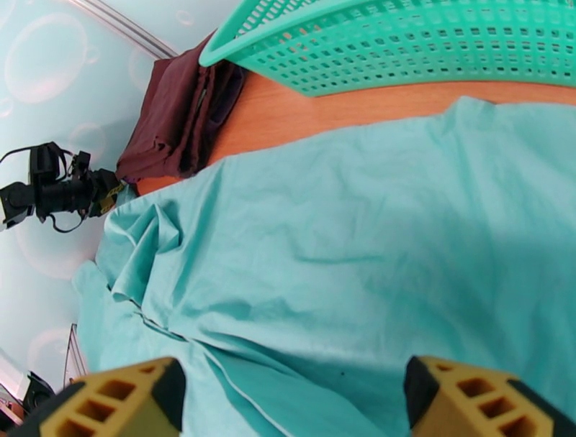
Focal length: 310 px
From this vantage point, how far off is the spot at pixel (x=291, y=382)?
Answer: Its depth is about 16.1 cm.
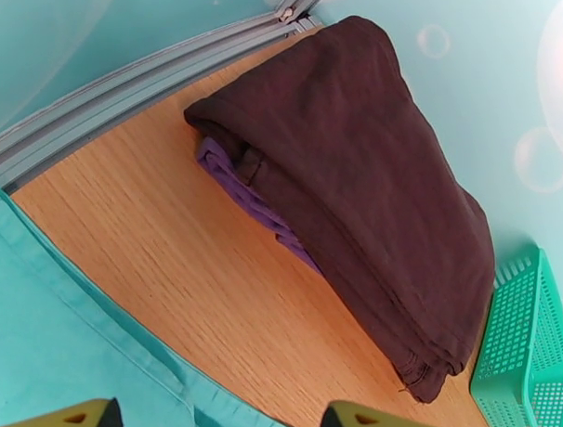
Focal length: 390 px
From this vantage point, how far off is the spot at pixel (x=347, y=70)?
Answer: Its depth is about 36.8 cm.
